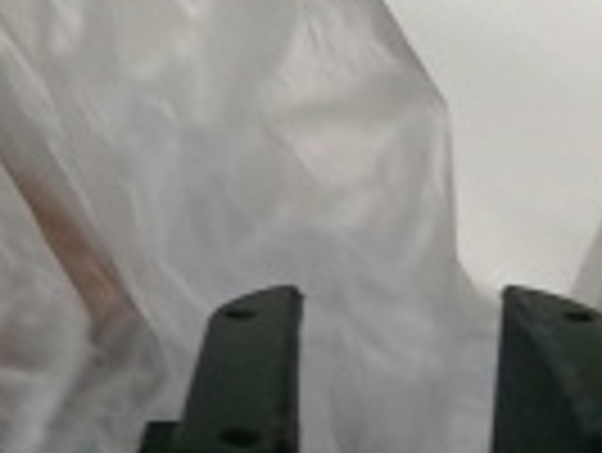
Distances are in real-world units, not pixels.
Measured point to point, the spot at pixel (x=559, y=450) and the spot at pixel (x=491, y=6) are 27.3 centimeters apart.
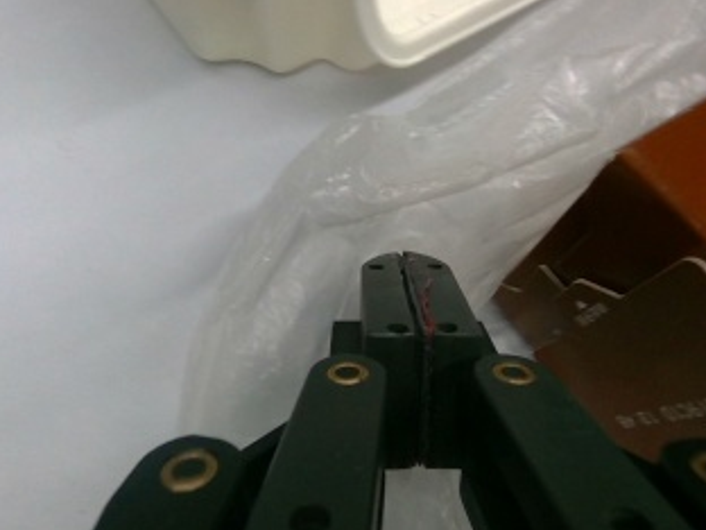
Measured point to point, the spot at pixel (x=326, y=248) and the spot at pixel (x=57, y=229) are 6.7 centimeters apart.
